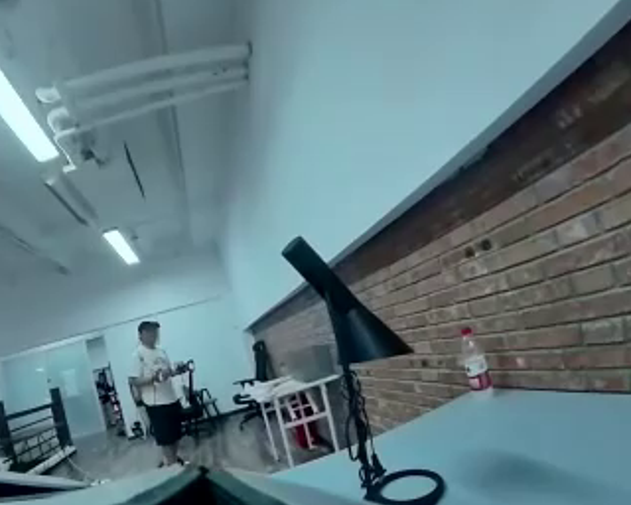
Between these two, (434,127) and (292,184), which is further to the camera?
(292,184)

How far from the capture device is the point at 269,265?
2586mm

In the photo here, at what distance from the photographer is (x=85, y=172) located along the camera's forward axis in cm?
191.1

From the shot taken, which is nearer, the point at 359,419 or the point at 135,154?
the point at 359,419

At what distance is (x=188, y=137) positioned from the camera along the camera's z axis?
2.542 meters

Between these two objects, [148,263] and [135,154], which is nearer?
[135,154]

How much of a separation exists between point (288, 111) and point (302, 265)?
132.8 centimetres

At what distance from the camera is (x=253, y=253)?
2975 mm

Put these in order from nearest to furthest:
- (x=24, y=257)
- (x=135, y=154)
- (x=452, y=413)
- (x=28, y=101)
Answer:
(x=452, y=413)
(x=28, y=101)
(x=135, y=154)
(x=24, y=257)

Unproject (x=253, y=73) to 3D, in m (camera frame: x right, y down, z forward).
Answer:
(-0.314, -1.134, 1.813)

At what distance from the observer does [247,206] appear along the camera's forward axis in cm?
275.4

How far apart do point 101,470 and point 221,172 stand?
4.045m

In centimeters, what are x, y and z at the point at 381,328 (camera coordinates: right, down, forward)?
(11.7, 12.5, 52.4)

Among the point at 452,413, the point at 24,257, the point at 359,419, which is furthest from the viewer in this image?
the point at 24,257

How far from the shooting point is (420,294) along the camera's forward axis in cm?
125.8

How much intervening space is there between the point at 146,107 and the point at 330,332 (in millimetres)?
1938

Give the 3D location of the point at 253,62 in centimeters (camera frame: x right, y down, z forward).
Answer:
(-29.8, -118.3, 175.8)

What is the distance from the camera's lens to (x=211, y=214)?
4.046 metres

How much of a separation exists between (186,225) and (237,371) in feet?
7.996

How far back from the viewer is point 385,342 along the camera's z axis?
19.98 inches

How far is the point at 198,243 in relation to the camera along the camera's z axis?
4746 mm

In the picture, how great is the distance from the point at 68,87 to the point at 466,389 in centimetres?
240.6

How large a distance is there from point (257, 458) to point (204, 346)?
88.88 inches
